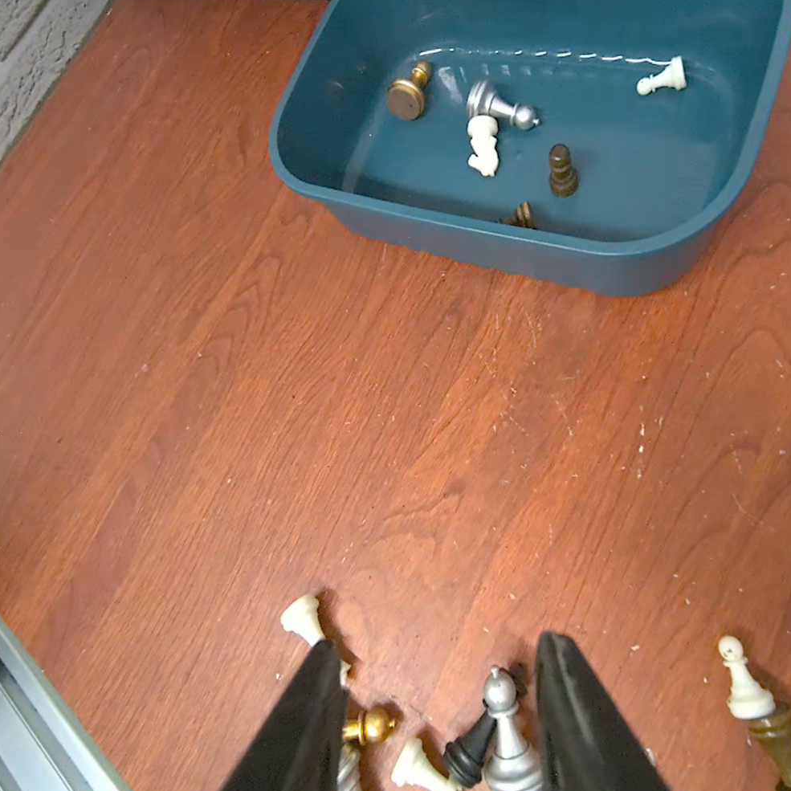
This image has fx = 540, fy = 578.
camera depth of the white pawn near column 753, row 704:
8 inches.
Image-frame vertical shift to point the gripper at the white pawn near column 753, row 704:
Down.
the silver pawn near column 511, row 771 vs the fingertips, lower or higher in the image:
Lower.
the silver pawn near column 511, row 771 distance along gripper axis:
2 inches.
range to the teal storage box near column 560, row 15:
12 inches.
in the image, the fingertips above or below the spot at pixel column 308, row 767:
Above.
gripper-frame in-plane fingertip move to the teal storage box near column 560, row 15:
2 inches to the right, 5 inches up.
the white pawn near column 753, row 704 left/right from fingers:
4 inches to the right.
